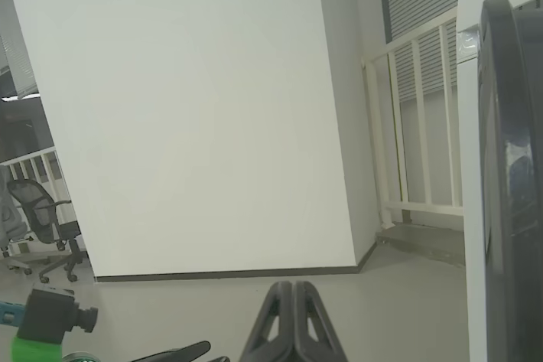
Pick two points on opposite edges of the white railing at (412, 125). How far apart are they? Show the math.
True span ≈ 77.7 cm
Opposite edges: (409, 32), (415, 210)
Apparent span = √((415 - 409)² + (210 - 32)²) = 178 px
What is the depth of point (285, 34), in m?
1.52
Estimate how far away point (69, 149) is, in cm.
211.0
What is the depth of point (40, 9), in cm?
187.1
